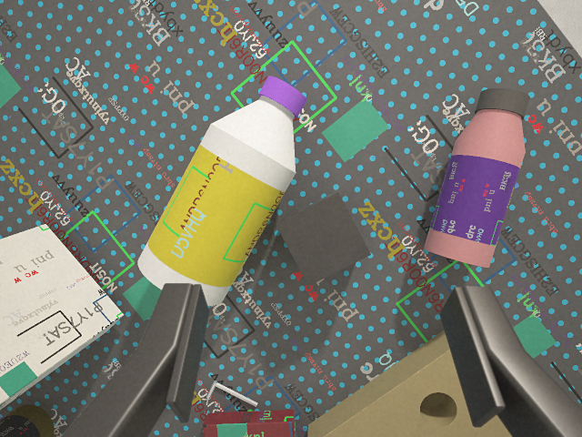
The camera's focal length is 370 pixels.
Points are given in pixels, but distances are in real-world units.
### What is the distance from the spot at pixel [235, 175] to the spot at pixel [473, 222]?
0.15 m.

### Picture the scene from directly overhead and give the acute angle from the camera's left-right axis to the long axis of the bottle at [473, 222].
76°.

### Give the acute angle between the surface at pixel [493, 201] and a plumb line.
79°.

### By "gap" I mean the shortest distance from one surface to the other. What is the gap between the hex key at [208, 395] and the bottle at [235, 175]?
0.08 m.

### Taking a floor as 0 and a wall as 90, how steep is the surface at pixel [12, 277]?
69°.

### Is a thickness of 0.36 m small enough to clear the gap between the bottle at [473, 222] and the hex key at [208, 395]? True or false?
False.

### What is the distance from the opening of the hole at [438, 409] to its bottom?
0.02 m.

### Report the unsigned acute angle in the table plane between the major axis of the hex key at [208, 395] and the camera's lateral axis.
26°.

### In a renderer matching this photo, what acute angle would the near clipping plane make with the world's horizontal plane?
6°.

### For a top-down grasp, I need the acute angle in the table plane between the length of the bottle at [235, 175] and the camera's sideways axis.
60°.

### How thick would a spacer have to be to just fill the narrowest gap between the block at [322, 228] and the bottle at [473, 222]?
0.04 m.

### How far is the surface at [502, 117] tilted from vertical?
66°.

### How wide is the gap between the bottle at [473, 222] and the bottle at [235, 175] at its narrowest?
0.10 m.

